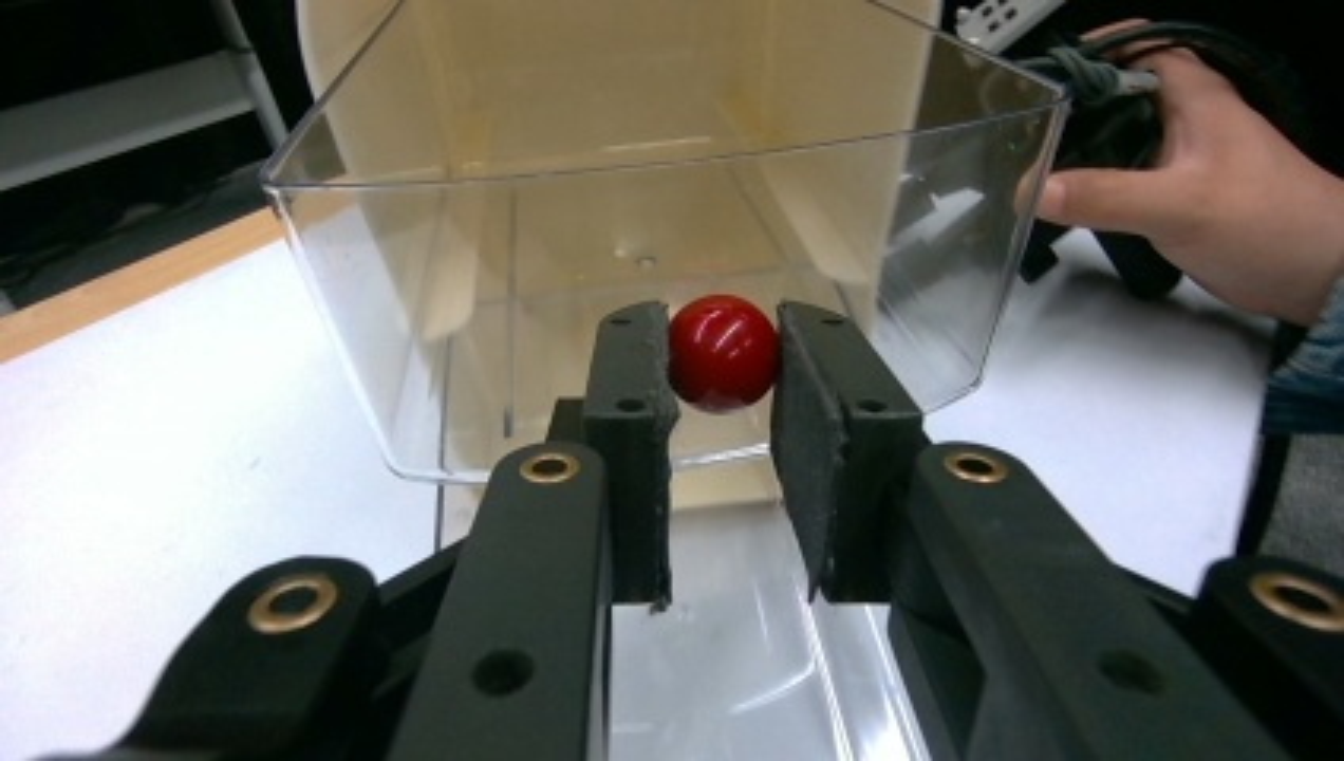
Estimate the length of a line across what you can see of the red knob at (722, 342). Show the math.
Actual size: about 1.9 cm
Endpoints: (722, 296), (722, 410)
Apparent size = 410 - 296 = 114 px
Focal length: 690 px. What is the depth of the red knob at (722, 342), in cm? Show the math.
Depth = focal length * actual size / apparent size = 690 * 1.9 / 114 = 11.5 cm
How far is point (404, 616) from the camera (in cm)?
7.0
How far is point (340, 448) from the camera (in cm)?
29.0
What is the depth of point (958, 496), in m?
0.07
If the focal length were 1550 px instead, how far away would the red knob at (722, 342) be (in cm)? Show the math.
Depth = focal length * actual size / apparent size = 1550 * 1.9 / 114 = 25.8 cm
